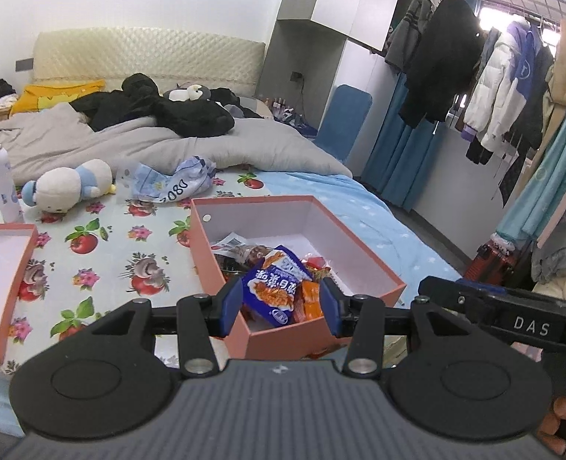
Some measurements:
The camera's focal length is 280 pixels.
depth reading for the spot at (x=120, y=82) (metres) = 1.51
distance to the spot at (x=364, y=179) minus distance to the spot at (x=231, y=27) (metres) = 0.98
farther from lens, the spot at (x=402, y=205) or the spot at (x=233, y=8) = spot at (x=402, y=205)
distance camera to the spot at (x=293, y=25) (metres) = 1.77
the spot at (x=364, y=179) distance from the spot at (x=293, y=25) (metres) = 1.63
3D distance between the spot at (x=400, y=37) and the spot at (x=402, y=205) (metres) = 1.55
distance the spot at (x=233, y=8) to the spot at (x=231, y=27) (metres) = 0.17
